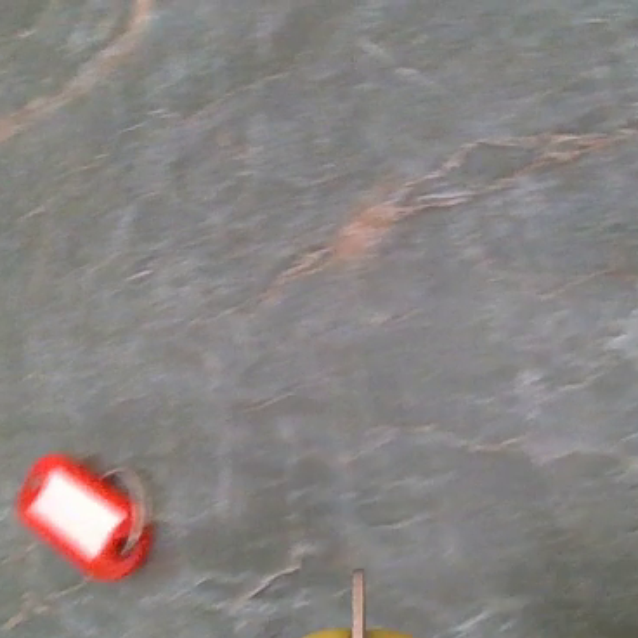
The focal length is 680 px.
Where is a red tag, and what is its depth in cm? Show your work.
Position in the image: (73, 510)
Opposite edges: (60, 554), (109, 482)
Apparent span = sqrt((109 - 60)^2 + (554 - 482)^2) = 87 px
Physical span: about 2.4 cm
Distance from the camera = focal length * physical span / apparent span = 680 * 2.4 / 87 = 18.8 cm
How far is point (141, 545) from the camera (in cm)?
17.6
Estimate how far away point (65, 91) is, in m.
0.216
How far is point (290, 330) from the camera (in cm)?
15.8
